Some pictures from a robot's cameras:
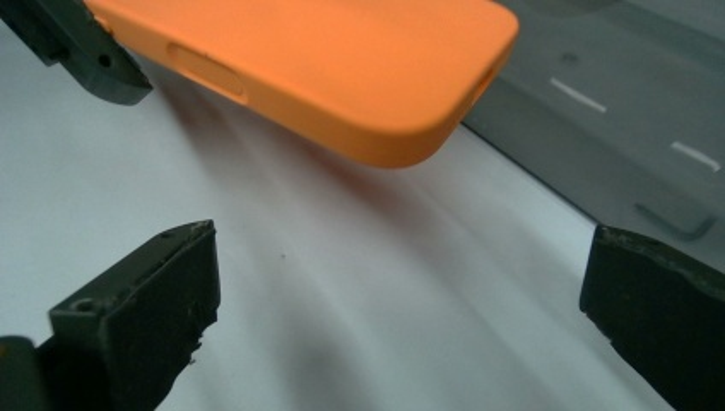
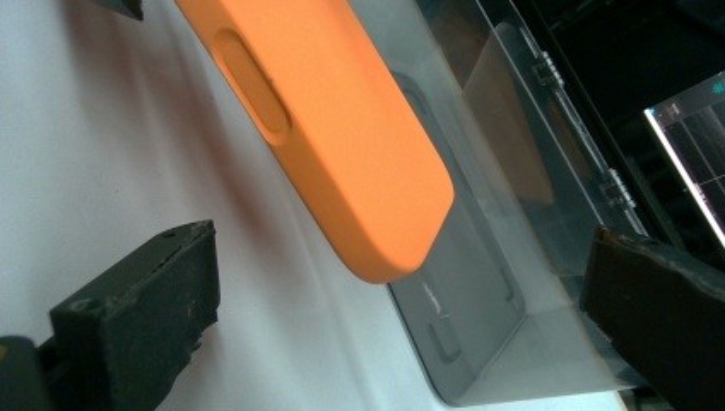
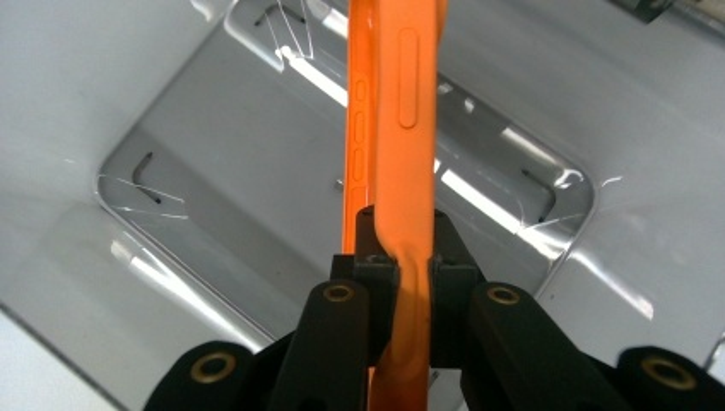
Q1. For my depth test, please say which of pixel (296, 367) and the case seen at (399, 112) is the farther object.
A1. case seen at (399, 112)

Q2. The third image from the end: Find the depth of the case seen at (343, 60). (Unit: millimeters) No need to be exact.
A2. 80

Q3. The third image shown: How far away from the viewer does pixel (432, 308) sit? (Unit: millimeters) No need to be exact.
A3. 76

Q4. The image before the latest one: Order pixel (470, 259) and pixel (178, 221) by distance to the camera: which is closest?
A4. pixel (178, 221)

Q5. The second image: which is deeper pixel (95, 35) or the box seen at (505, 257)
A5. box seen at (505, 257)

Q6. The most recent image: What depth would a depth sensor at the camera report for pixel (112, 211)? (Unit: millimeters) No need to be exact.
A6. 198

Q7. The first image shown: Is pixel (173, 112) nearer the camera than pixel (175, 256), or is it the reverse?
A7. pixel (175, 256)

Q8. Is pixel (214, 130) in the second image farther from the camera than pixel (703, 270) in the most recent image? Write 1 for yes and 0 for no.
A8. 0

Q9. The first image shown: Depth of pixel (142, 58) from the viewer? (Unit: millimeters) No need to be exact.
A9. 206

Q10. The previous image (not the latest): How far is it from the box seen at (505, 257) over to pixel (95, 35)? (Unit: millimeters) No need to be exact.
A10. 298

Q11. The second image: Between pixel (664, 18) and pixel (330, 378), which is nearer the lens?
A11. pixel (330, 378)

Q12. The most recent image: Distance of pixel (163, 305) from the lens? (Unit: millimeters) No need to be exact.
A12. 190

